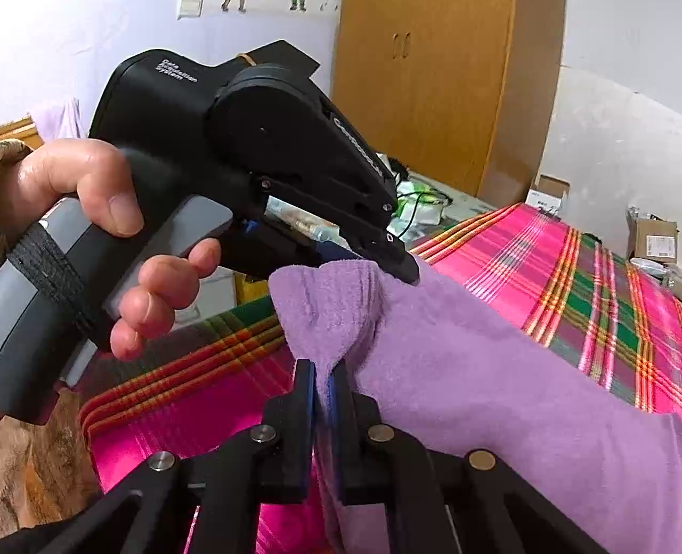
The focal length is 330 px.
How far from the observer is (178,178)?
0.101 meters

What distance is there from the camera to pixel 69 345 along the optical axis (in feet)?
0.214

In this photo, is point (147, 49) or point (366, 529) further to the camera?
point (147, 49)

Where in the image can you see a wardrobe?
(431,58)

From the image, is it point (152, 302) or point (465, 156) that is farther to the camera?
point (465, 156)

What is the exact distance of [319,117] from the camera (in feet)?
0.325

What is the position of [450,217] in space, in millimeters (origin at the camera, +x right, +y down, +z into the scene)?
(274, -148, 775)

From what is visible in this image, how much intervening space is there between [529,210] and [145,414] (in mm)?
675

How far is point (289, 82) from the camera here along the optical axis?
0.090 metres

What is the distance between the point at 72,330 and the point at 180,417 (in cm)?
11.3

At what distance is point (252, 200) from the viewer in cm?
12.0

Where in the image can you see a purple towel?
[511,388]

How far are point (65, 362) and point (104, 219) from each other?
0.142ft

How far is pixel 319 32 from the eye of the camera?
1133 mm

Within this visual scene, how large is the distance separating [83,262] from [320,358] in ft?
0.299

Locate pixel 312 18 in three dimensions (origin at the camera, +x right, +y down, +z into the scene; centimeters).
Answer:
(-10.3, -111.4, 107.5)

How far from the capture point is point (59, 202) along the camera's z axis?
71 millimetres

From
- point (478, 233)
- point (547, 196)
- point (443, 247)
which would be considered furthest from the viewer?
point (547, 196)

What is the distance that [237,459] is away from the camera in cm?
6.4
